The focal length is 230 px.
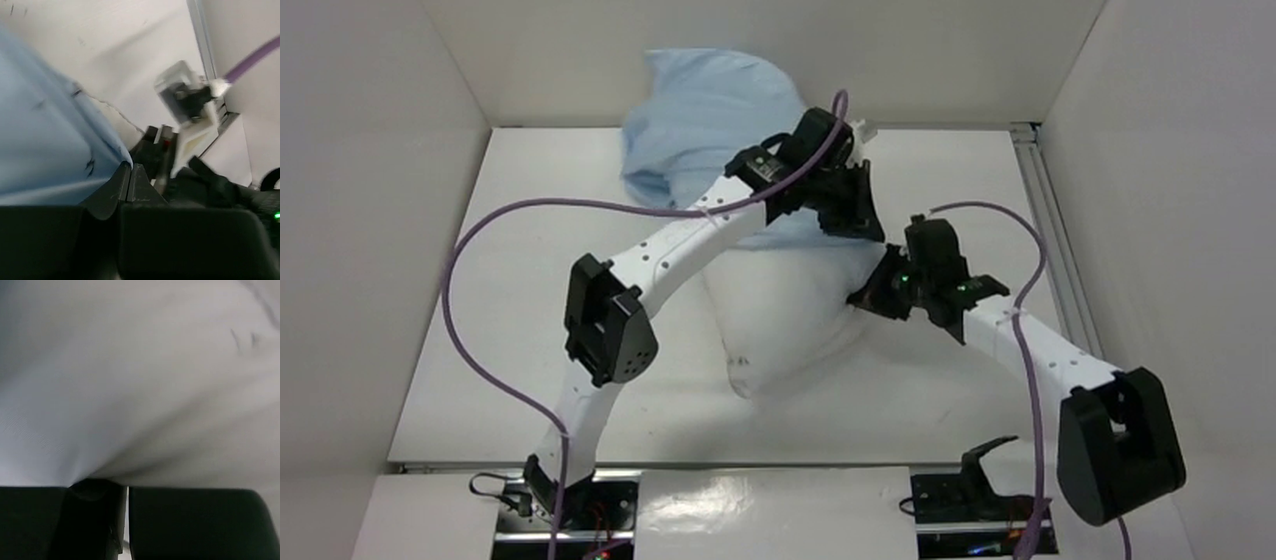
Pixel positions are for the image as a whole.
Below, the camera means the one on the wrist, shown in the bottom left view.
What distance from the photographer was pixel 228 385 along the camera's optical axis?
0.144m

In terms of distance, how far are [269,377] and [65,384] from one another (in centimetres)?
13.0

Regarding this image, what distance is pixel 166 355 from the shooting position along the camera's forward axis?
0.139 meters

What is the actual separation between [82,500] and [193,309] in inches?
5.38

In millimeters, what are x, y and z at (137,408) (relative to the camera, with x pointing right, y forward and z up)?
(-1, 136, 7)

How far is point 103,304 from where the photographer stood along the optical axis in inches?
5.50

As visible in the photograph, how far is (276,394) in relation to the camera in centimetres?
14.9

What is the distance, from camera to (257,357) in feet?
0.481

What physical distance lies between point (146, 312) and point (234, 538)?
13.7 cm

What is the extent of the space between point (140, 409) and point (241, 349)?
7.6cm

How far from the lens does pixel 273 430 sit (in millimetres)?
152

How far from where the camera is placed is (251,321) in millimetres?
144

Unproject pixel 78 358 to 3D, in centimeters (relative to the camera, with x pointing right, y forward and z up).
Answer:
(-3.8, 14.0, 3.7)

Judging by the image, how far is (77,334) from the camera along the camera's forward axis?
141 mm

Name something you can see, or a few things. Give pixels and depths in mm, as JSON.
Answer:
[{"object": "pillow", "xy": [123, 396], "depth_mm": 136}]
